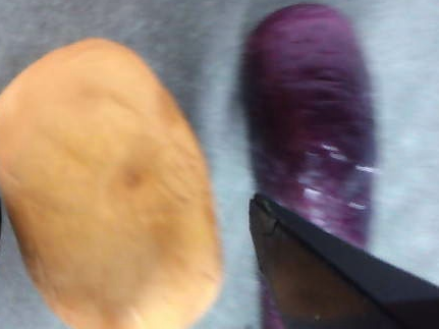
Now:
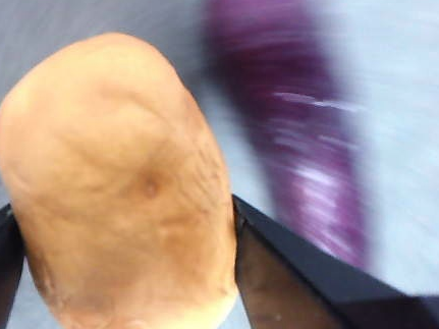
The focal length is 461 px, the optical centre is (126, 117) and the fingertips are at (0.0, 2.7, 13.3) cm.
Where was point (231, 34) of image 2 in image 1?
[267, 71]
